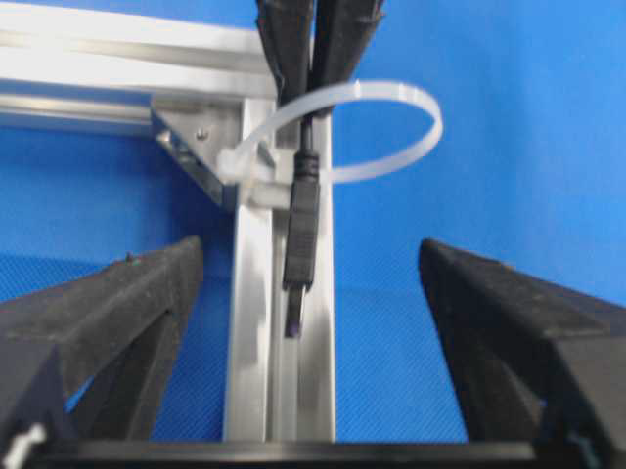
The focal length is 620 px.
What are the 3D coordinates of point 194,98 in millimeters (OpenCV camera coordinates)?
(-36, -44, 205)

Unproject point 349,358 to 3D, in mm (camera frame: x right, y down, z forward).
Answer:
(16, 42, 203)

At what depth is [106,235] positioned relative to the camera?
0.208 m

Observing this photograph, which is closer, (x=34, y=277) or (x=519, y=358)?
(x=519, y=358)

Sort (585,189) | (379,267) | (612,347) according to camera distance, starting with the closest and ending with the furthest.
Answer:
(612,347) → (379,267) → (585,189)

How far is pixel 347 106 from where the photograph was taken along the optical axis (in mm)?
245

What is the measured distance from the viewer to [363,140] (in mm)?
239

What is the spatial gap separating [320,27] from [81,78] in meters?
0.083

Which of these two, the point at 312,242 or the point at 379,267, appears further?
the point at 379,267

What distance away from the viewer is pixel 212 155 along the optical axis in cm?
19.9

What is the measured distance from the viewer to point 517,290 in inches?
4.24

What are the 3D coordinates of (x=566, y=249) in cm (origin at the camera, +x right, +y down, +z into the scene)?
(10.0, 0.7, 23.4)

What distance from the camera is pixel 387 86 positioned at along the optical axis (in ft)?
0.502

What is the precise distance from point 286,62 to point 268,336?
75 millimetres

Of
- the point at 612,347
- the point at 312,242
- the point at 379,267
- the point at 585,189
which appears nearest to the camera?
the point at 612,347

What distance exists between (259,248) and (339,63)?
5.9 cm

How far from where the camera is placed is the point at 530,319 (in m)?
0.094

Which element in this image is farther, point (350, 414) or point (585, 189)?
point (585, 189)

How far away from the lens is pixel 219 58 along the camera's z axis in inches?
8.40

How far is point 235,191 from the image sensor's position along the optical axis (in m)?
0.199

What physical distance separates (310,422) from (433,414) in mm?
52

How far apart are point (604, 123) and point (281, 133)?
15.1cm

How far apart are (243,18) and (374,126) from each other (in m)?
0.071
